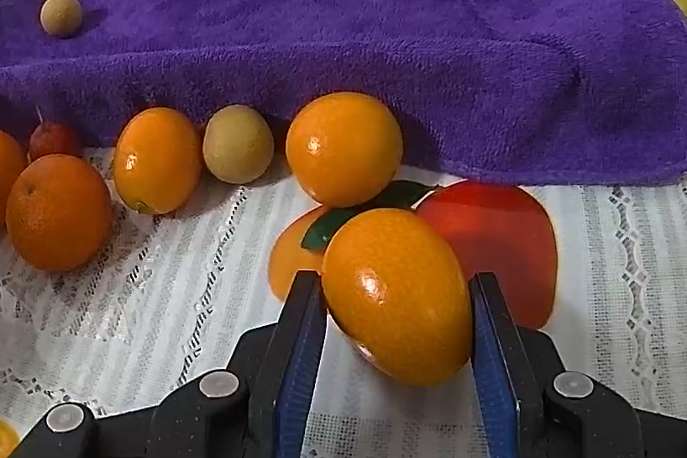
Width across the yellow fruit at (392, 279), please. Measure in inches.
1.1 in.
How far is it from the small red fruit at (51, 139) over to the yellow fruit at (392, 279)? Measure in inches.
6.1 in.
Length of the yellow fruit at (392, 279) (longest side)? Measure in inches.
1.6 in.
